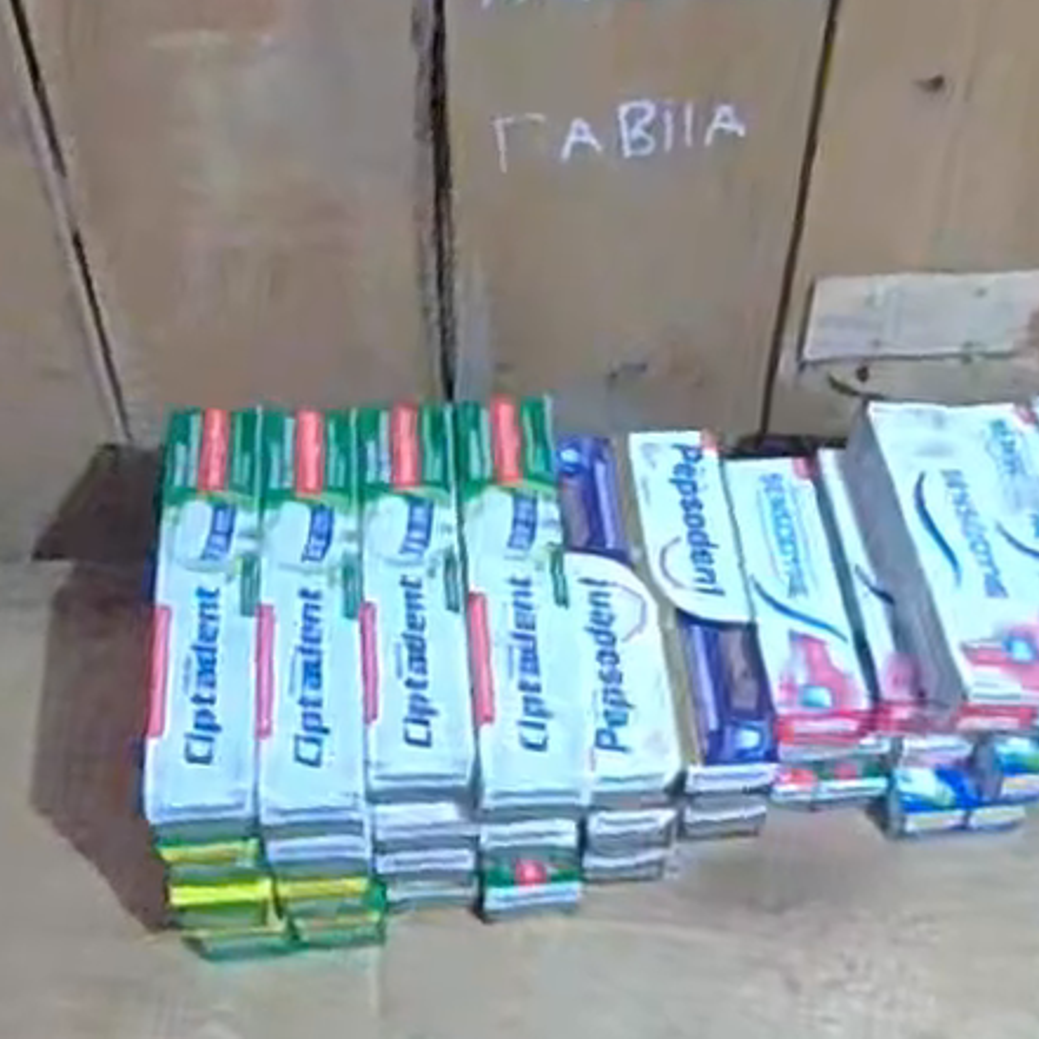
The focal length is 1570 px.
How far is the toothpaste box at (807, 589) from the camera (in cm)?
79.2
